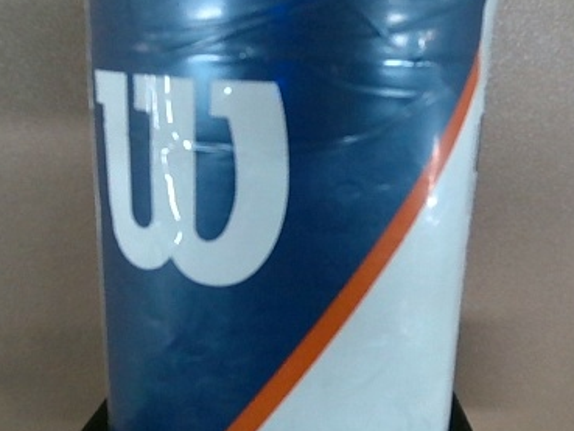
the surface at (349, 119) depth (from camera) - 0.08 meters.
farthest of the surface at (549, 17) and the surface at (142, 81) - The surface at (549, 17).
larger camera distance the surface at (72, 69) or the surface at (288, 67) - The surface at (72, 69).
